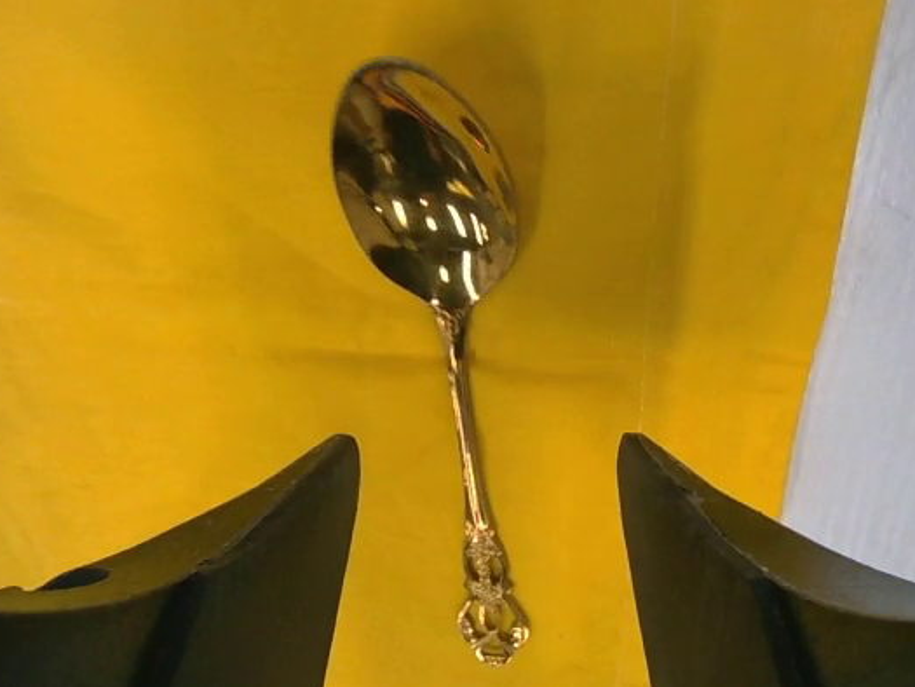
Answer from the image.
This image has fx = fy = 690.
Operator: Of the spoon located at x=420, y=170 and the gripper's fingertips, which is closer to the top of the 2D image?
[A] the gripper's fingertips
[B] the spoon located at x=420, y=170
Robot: B
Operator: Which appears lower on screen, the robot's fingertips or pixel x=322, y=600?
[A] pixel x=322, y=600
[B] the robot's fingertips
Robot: A
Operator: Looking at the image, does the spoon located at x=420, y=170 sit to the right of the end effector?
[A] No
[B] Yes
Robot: A
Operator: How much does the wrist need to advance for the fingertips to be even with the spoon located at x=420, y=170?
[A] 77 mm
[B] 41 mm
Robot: B
